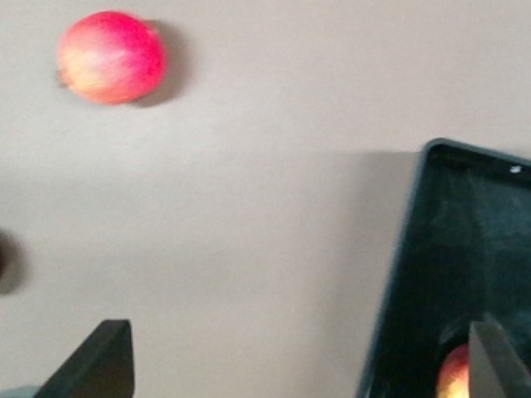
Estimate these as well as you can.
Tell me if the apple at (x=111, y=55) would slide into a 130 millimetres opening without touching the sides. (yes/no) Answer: yes
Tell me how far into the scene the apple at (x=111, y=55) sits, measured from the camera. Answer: 432 millimetres
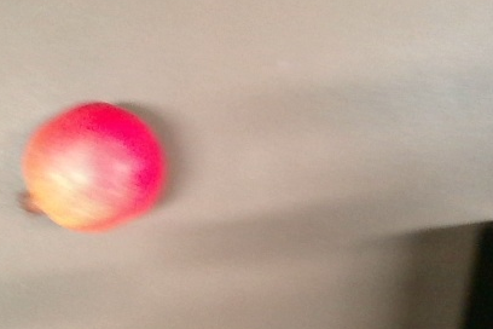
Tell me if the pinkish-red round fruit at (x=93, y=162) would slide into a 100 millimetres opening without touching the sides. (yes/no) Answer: yes
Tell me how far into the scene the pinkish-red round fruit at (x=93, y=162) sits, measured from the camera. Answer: 244 millimetres
